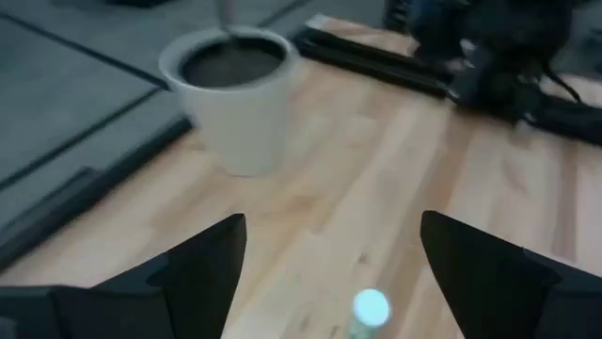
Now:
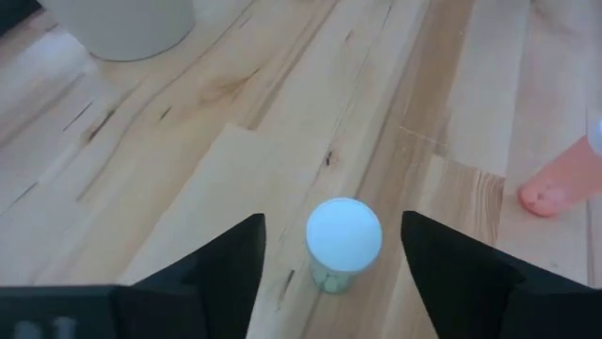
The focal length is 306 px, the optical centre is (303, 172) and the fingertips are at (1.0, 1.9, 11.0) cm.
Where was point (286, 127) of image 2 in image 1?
[338, 235]
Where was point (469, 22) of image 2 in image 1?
[461, 173]
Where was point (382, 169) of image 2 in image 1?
[394, 271]
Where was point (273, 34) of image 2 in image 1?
[334, 168]
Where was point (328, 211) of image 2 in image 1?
[361, 297]
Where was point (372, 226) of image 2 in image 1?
[384, 306]
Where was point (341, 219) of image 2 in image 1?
[370, 301]
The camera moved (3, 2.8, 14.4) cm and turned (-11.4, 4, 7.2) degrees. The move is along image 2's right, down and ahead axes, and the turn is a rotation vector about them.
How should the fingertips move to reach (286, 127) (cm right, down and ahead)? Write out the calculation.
In image 1: (338, 235)
Lens distortion: small
Corrected for the turn = (338, 235) rotated by (11.4, -4, -7.2) degrees = (320, 170)
Parallax in y = 170 - 127 = 43 px
Pixels from centre = 170 - 172 = -2 px
Depth = (focal length · move down - pixels from centre · move ahead) / parallax = (306 · 2.8 - (-2) · 14.4) / 43 = (856.8 - (-28.8)) / 43 = 885.6 / 43 = 20.6 cm
Right of the camera = (x - centre x) · depth / focal length = (286 - 303) · 20.6 / 306 = -1.1 cm
Down from the camera = (y - centre y) · depth / focal length = (127 - 172) · 20.6 / 306 = -3.0 cm
From the fingertips = (right, down, depth) - fingertips = (-1.1, -3.0, 20.6) - (1.0, 1.9, 11.0) = (-2.1, -4.9, 9.6) cm
Is that point where the fingertips would close? no
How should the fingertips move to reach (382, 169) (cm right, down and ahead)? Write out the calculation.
In image 1: (394, 271)
Lens distortion: small
Corrected for the turn = (394, 271) rotated by (11.4, -4, -7.2) degrees = (375, 196)
Parallax in y = 196 - 169 = 27 px
Pixels from centre = 196 - 172 = 24 px
Depth = (focal length · move down - pixels from centre · move ahead) / parallax = (306 · 2.8 - 24 · 14.4) / 27 = (856.8 - 345.6) / 27 = 511.2 / 27 = 18.9 cm
Right of the camera = (x - centre x) · depth / focal length = (382 - 303) · 18.9 / 306 = 4.9 cm
Down from the camera = (y - centre y) · depth / focal length = (169 - 172) · 18.9 / 306 = -0.2 cm
From the fingertips = (right, down, depth) - fingertips = (4.9, -0.2, 18.9) - (1.0, 1.9, 11.0) = (3.9, -2.1, 7.9) cm
Is that point where the fingertips would close? no
